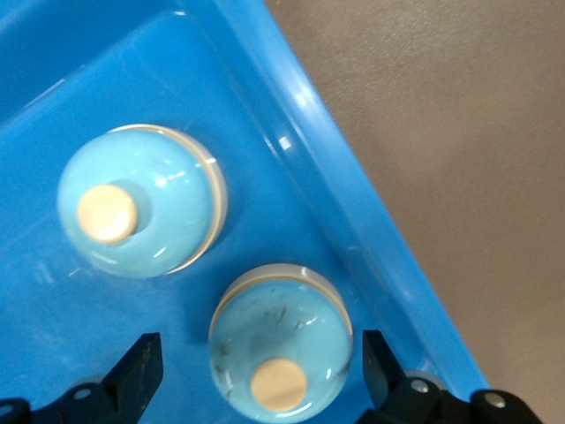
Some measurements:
Input: Right or left: which way to slide the gripper toward the light-blue bell at column 142, row 199? Reply in plain English.
Output: In the photo, the light-blue bell at column 142, row 199 is found to the left of the gripper.
Input: Am I supposed to move up or down in my camera frame to point at the light-blue bell at column 142, row 199? Reply in plain English.
Output: To aim directly at the light-blue bell at column 142, row 199, the end effector must shift, in its own camera frame, up.
